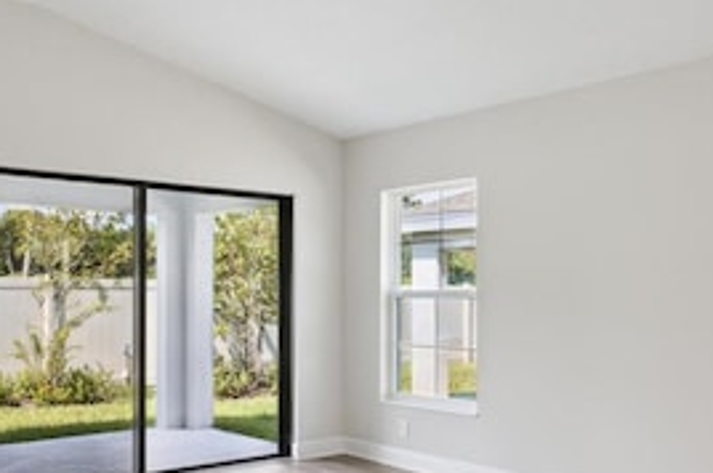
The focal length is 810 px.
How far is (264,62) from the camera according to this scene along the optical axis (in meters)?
5.27

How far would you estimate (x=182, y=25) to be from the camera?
193 inches

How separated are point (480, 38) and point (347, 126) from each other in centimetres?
179

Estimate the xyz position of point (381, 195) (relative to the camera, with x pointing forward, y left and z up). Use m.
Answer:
(6.14, -0.17, 0.30)

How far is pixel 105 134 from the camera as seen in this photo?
5.16 metres

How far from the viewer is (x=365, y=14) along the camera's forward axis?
4.44m

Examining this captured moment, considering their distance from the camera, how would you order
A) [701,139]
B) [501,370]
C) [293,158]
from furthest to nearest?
[293,158] > [501,370] > [701,139]

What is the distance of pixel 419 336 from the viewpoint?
593 cm

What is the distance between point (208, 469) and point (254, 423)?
0.81 metres

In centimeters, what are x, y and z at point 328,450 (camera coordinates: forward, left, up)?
(625, 23, -168)

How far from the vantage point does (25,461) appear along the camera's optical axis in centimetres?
533

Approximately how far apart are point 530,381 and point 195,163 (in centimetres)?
266

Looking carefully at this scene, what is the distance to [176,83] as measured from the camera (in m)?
5.55

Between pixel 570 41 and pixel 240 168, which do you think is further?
pixel 240 168

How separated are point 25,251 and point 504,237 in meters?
3.03

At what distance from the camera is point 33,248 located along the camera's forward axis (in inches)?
196

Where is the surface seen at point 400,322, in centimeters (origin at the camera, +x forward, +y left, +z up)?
(608, -31, -66)

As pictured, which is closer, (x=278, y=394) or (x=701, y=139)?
(x=701, y=139)

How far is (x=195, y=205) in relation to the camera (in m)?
6.18

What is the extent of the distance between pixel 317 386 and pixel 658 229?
2804mm

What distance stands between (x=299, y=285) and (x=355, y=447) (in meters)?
1.36

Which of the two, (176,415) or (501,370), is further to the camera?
(176,415)

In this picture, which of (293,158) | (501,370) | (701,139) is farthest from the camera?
(293,158)
